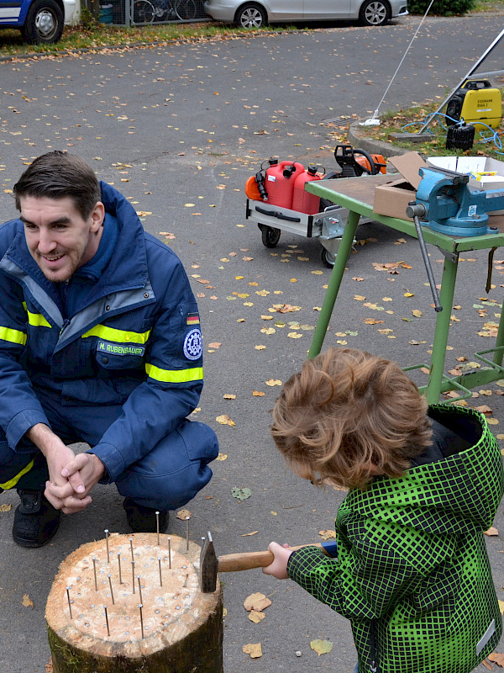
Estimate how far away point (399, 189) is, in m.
3.703
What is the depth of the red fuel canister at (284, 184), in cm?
609.0
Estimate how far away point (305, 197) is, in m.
5.961
